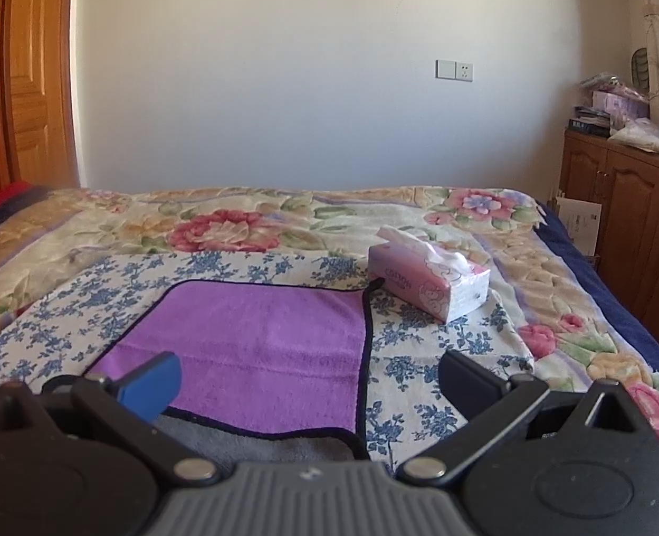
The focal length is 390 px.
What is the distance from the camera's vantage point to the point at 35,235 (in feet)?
2.363

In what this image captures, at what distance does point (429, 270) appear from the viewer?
0.489 m

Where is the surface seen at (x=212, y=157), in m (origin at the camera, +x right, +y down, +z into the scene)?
(-0.572, -0.544, 1.806)

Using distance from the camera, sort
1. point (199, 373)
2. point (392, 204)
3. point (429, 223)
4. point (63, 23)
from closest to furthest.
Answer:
point (199, 373) → point (429, 223) → point (392, 204) → point (63, 23)

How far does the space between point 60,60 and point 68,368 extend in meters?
1.978

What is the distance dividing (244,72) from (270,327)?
5.085 ft

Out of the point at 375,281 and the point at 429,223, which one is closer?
the point at 375,281

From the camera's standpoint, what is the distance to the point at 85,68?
161.0cm

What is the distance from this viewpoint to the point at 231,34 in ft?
5.076

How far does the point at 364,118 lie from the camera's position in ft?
5.501

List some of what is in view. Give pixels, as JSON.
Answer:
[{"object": "wooden cabinet", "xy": [652, 232]}]

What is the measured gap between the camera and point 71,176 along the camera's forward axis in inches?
69.22

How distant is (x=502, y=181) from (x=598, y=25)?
103.5cm

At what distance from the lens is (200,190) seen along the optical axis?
1.082 meters

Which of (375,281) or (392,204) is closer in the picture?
(375,281)

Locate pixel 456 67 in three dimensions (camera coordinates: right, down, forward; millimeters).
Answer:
(585, -899, 1539)

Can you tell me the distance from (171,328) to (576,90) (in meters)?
1.990

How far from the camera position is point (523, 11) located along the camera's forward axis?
54.11 inches
